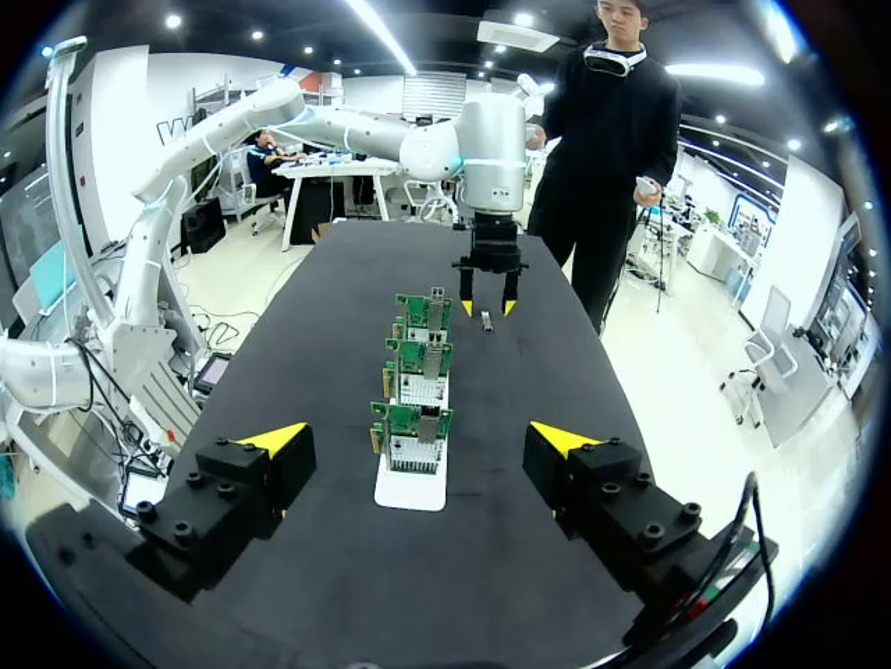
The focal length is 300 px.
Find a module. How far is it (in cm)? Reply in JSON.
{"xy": [409, 435], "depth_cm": 24.4}
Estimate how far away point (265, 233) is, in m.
2.75
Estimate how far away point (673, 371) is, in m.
1.51
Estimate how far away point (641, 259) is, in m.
2.80
